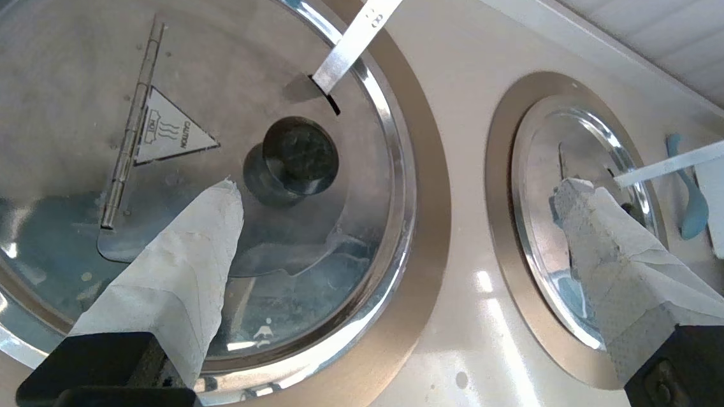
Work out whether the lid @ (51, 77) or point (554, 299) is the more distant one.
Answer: point (554, 299)
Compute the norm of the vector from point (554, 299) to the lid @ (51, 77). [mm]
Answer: around 355 millimetres
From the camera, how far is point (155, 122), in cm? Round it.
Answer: around 21 centimetres
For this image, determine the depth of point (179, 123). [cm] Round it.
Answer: around 22 centimetres
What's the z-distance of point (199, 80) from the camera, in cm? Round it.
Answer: around 23 centimetres
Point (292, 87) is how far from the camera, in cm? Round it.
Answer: around 26 centimetres
